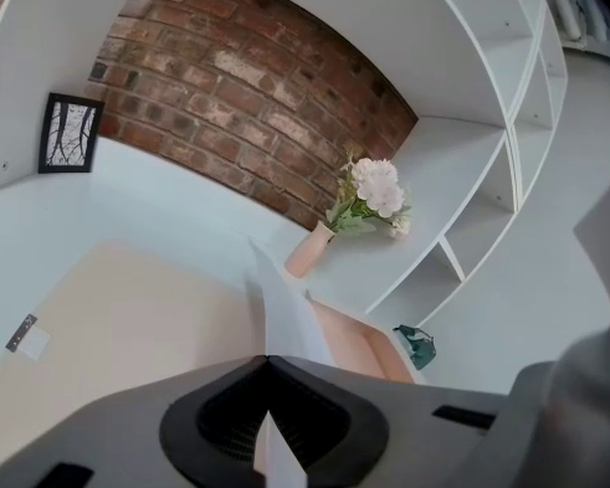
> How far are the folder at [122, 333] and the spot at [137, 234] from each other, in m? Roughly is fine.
About 0.17 m
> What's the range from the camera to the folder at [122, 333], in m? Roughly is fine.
About 0.11 m
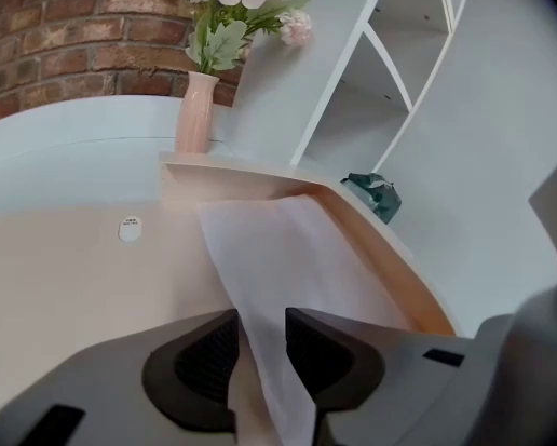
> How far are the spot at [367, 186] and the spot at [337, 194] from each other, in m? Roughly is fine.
About 0.09 m
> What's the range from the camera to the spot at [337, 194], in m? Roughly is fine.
About 0.18 m
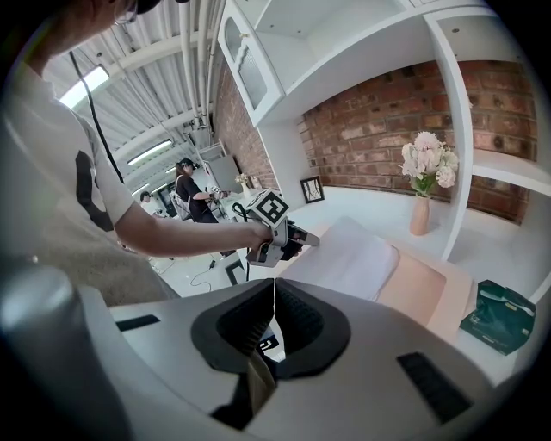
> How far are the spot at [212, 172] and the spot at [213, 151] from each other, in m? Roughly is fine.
About 0.98 m
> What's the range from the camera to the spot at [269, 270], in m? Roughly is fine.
About 0.42 m
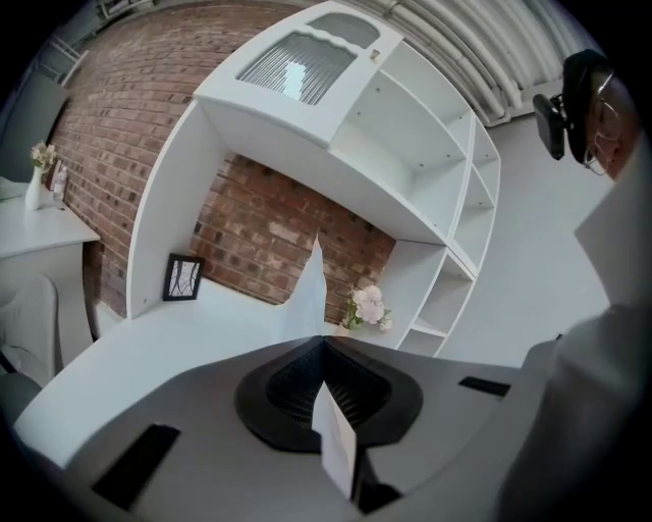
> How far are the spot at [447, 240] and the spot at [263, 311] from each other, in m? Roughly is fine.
About 0.62 m
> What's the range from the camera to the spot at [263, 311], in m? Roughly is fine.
About 0.50 m
